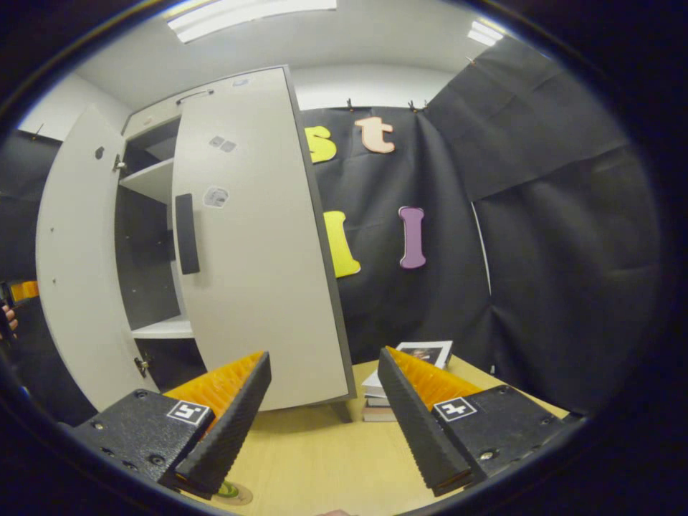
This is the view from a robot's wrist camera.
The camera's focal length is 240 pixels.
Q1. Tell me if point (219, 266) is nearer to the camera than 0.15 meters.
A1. No.

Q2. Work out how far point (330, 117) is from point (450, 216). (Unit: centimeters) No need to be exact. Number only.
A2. 84

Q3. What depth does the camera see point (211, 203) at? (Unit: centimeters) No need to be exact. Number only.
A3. 34

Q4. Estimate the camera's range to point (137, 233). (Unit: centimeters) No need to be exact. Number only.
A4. 45

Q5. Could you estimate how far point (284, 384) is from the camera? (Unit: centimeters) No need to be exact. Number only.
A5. 35

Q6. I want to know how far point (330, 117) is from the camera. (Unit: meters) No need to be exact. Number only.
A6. 1.02

